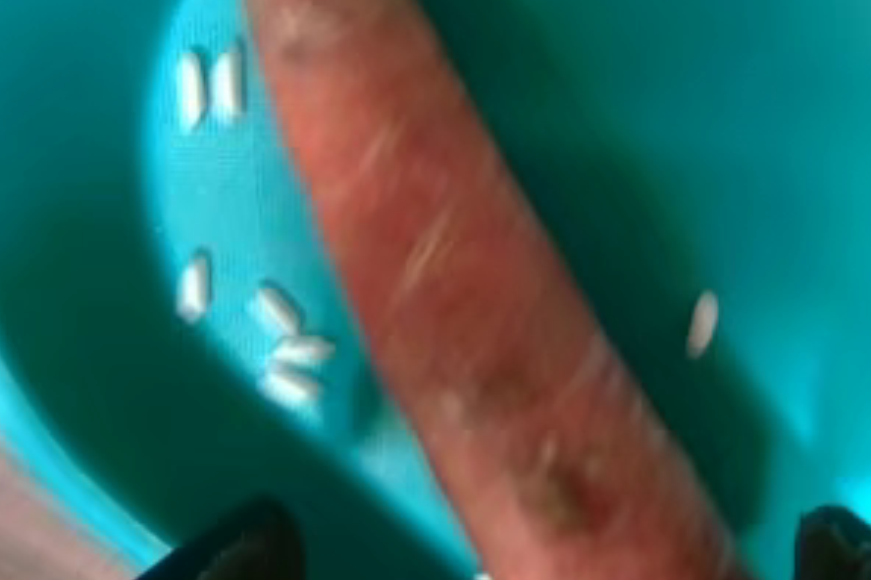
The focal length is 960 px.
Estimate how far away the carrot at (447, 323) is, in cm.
8.7
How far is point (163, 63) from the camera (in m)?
0.090
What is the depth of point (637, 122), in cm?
9.3
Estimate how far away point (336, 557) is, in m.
0.107
